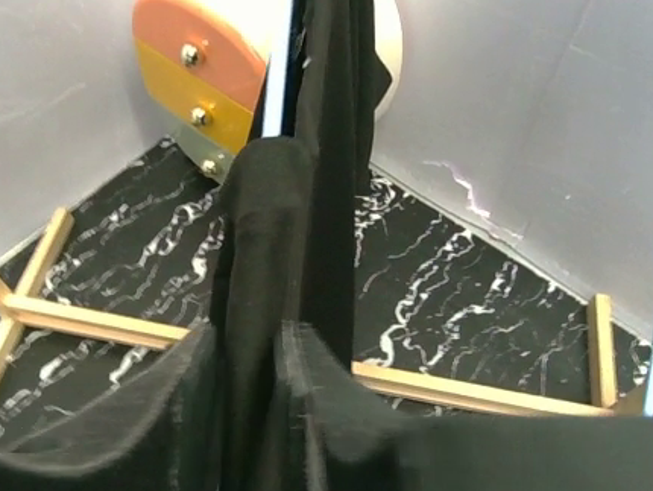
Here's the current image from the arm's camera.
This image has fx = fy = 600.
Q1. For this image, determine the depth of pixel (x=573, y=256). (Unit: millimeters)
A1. 635 mm

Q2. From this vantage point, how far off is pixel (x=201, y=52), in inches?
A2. 20.8 in

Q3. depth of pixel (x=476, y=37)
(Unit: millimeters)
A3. 556 mm

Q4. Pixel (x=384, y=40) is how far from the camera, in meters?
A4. 0.586 m

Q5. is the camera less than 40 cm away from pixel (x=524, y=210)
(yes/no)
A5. no

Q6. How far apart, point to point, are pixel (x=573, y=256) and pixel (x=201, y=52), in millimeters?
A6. 422 mm

